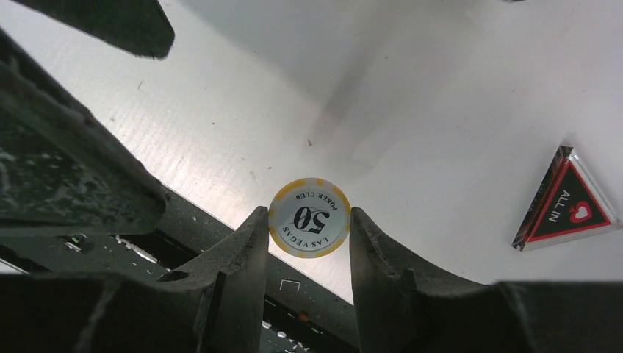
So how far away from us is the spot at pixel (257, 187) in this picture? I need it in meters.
Roughly 0.185 m
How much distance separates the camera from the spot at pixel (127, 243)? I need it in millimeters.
Roughly 185 mm
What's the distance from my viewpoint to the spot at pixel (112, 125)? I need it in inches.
Roughly 6.7 in
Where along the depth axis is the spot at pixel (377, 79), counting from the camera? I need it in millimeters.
Roughly 176 mm
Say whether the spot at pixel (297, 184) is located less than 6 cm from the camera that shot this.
No
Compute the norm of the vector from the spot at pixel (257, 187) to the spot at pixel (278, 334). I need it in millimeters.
Roughly 100 mm
